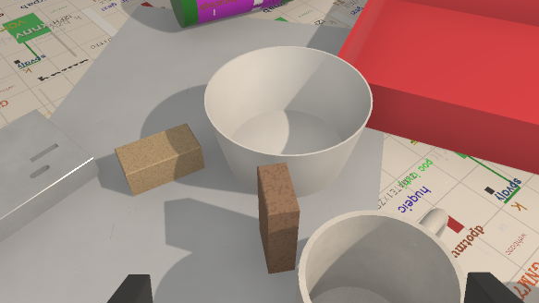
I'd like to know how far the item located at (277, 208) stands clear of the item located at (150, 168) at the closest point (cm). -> 7.1
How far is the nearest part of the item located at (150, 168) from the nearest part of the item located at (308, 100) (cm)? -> 1.3
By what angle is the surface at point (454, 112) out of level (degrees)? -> 90
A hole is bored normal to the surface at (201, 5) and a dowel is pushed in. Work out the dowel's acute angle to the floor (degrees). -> 4
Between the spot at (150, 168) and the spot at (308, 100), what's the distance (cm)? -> 14.4
